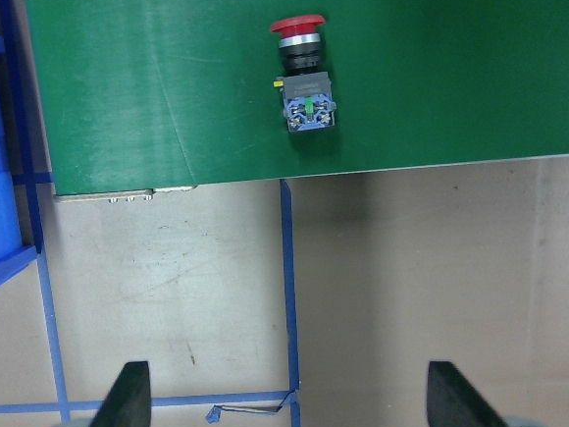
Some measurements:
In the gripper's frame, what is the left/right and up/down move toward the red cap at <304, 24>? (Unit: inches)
0.8 to the right, 6.7 up
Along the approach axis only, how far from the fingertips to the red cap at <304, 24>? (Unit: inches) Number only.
7.5
